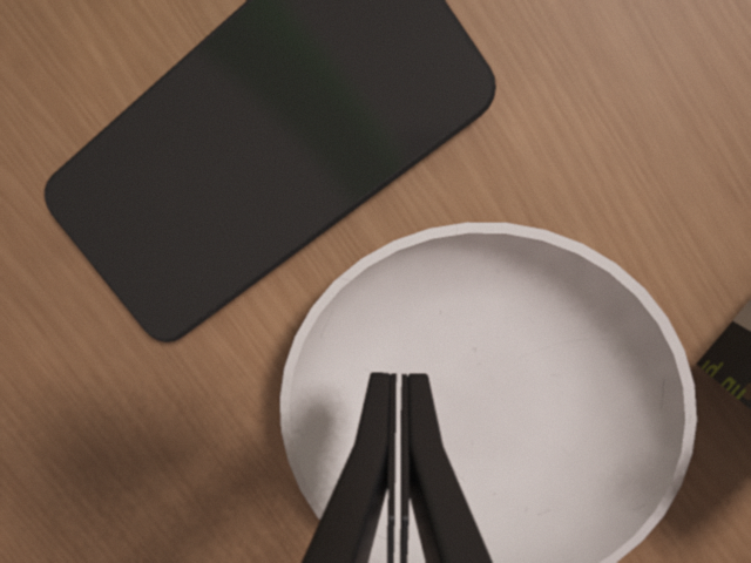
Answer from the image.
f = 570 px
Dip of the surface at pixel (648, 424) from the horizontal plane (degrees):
55
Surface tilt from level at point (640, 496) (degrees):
65
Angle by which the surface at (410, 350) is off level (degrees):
0
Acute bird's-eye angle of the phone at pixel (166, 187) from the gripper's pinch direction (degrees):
37
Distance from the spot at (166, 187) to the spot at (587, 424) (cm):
17
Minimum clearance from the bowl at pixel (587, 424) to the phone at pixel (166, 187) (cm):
2
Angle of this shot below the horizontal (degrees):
76
